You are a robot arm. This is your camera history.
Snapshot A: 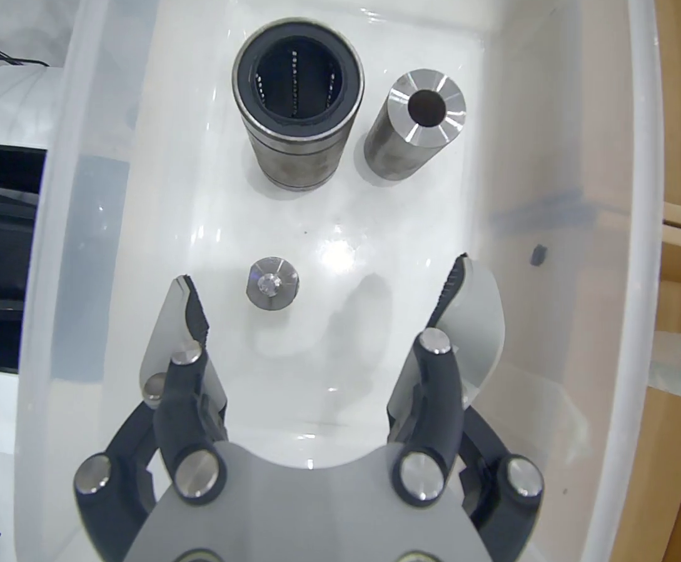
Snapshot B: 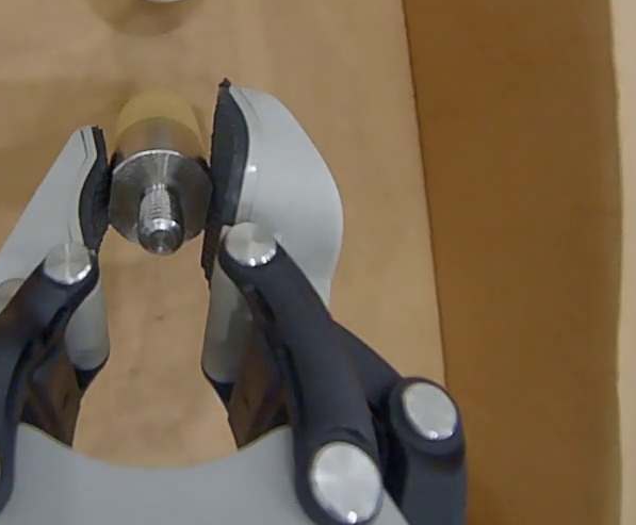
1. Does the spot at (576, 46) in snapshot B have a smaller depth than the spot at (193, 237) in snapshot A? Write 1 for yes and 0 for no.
1
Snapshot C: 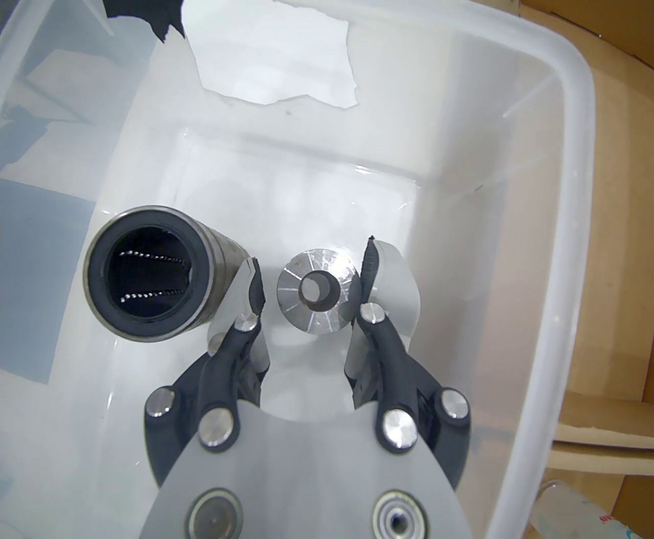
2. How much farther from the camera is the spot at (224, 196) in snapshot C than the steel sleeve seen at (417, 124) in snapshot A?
2.8 centimeters
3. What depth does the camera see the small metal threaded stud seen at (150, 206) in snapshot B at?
10.1 centimeters
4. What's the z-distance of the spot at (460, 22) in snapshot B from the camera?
14.7 centimeters
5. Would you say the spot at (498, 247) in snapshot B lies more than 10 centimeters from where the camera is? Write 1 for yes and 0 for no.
1
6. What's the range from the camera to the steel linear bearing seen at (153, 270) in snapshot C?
10.9 centimeters
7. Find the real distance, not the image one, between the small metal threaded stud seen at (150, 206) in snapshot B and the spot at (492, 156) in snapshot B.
10.2 centimeters
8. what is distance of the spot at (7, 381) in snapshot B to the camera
6.6 centimeters
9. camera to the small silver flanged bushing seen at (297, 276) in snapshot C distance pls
10.9 centimeters
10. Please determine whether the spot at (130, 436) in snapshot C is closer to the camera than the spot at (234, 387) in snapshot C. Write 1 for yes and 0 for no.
0
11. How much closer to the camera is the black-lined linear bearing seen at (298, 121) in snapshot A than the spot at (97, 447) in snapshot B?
7.1 centimeters
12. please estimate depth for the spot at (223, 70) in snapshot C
11.3 centimeters
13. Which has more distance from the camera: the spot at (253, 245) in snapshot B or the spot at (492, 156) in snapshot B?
the spot at (492, 156) in snapshot B
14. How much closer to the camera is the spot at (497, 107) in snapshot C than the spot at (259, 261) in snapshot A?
7.1 centimeters
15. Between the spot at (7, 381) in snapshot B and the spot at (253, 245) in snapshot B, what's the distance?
4.3 centimeters
